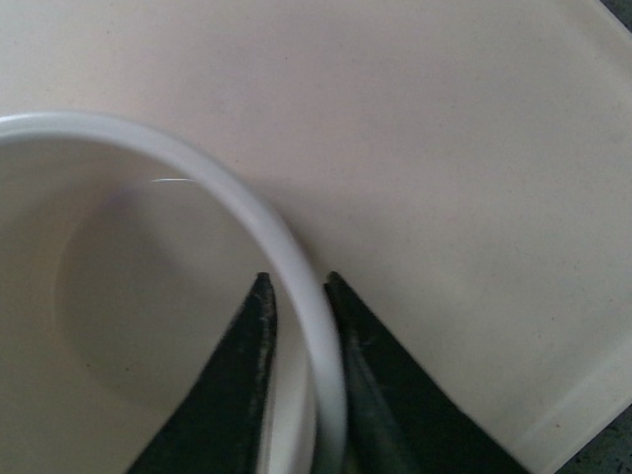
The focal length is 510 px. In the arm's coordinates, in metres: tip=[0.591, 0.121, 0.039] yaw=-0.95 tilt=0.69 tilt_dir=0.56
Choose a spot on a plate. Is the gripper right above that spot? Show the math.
Plate: at (358, 53)
Where the gripper would land: (297, 287)
Offset right in the image ≈ 0.029 m
Offset up in the image ≈ 0.075 m
Image right, in the arm's axes = (cos(yaw), sin(yaw)) = (cos(-0.95), sin(-0.95)) = (0.582, -0.813)
Image up, in the arm's axes = (-sin(yaw), cos(yaw)) = (0.813, 0.582)
Move = offset right × image right + offset up × image up = 0.029 × (0.582, -0.813) + 0.075 × (0.813, 0.582) = (0.078, 0.020) m
Goal = tip + move = (0.591, 0.121) + (0.078, 0.020) = (0.669, 0.141) m
Distance to move = √(0.078² + 0.020²) = 0.081 m
Lined up (within 0.02 m)? 0.081 ≥ 0.02, so no
